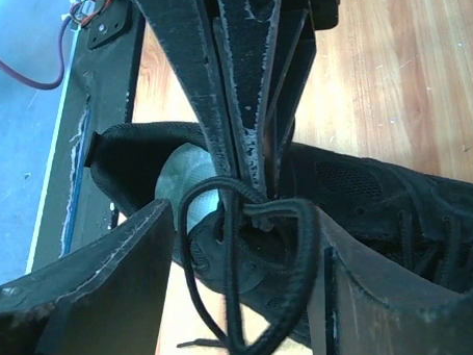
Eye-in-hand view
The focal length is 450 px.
From the fingertips, the distance to the shoe comes to 77mm.
